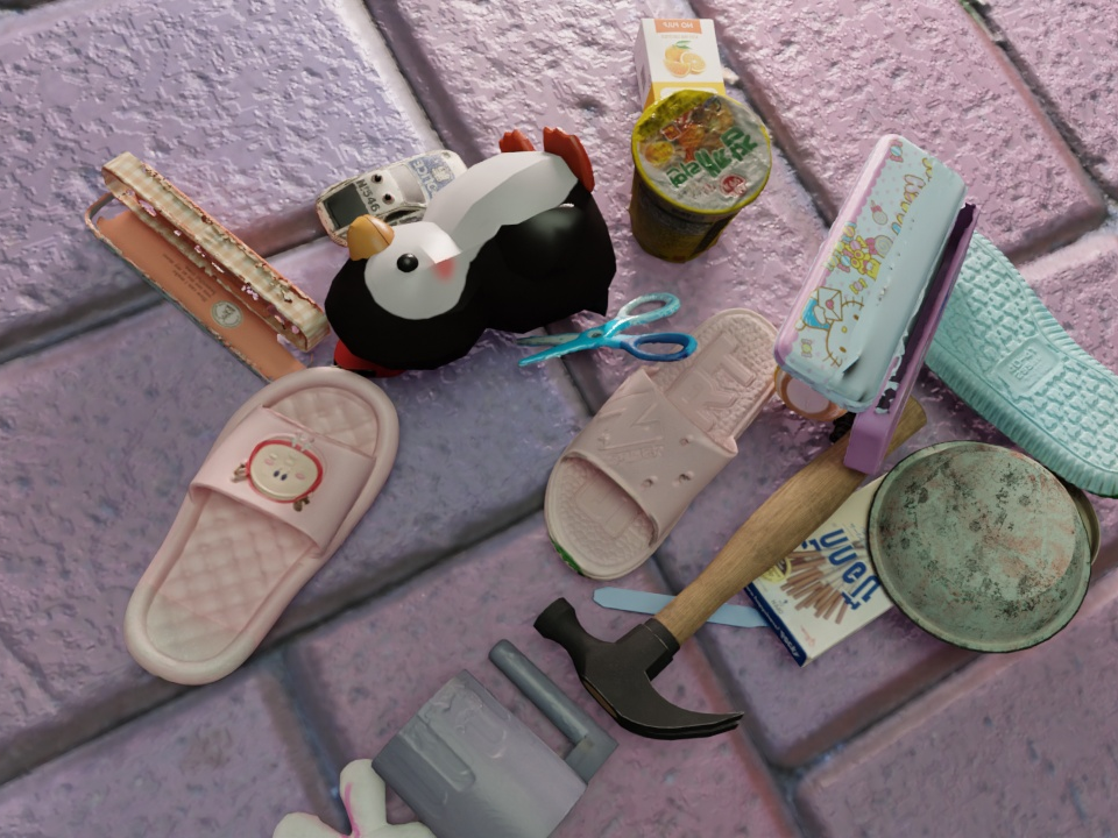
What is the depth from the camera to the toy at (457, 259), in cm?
71.1
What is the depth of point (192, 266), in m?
0.687
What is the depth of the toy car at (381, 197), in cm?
76.7
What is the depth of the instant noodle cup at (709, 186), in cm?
77.9
